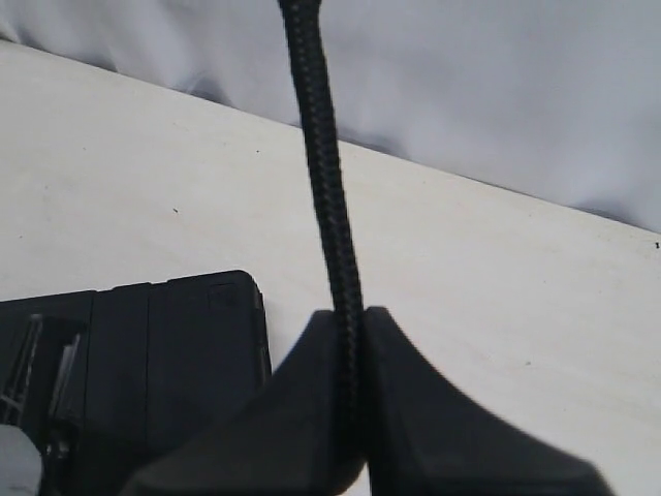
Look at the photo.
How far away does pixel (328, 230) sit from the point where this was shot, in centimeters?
10.5cm.

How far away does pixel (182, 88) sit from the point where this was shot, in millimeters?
547mm.

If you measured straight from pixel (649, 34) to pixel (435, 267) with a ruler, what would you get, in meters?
0.227m.

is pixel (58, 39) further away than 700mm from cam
No.

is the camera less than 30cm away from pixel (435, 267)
No.

